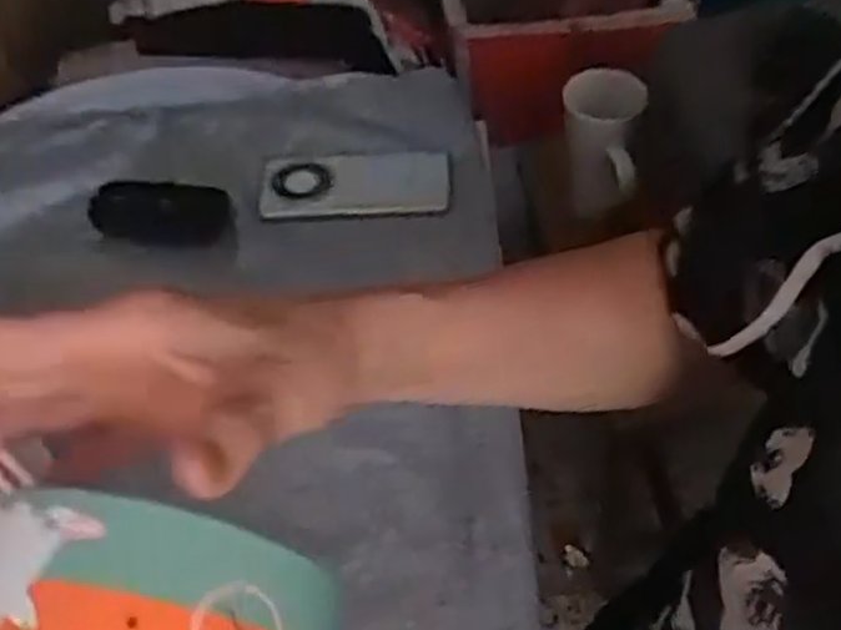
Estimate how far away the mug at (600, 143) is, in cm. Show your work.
Edge pixels: (600, 68), (600, 218)
Real span: about 16.0 cm
Span in pixels = 218 - 68 = 150 px
Focal length: about 900 px
Depth = focal length * real span / span in pixels = 900 * 16.0 / 150 = 96.0 cm
